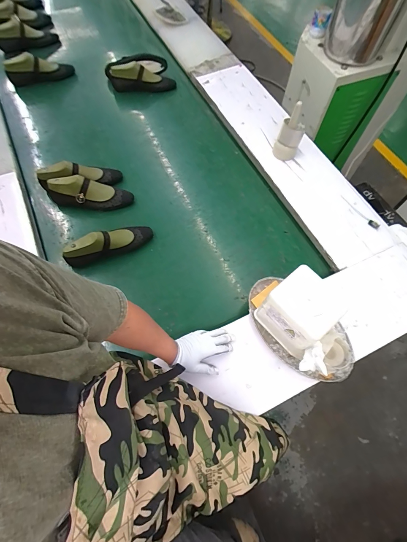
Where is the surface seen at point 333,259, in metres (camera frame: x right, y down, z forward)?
(0.426, -0.034, 0.885)

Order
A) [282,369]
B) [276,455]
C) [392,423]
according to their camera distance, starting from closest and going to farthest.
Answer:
[276,455], [282,369], [392,423]

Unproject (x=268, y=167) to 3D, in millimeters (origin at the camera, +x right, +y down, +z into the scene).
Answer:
(260, -407, 1099)

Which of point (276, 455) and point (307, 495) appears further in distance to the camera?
point (307, 495)

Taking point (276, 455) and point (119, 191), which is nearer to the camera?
point (276, 455)

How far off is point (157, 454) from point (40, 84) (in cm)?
180.8

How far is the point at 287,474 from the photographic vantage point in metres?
1.193

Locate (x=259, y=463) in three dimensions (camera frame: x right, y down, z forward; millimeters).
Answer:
(118, 404, 538)

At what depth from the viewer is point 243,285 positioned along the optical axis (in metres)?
0.880

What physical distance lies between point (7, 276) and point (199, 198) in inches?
35.68

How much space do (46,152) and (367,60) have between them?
141.6cm

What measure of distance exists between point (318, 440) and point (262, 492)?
36.6 centimetres

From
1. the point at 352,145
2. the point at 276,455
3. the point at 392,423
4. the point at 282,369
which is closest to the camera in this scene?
the point at 276,455

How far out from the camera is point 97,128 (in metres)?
1.286

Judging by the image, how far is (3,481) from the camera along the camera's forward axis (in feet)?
0.569

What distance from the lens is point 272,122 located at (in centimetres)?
118.1

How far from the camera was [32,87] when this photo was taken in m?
1.472

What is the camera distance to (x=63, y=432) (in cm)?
22.8

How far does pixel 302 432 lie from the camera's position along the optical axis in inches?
50.97

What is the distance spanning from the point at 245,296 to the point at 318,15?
1285 millimetres

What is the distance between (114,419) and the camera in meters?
0.283

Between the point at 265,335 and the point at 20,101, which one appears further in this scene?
the point at 20,101

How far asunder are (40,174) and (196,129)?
2.206 feet
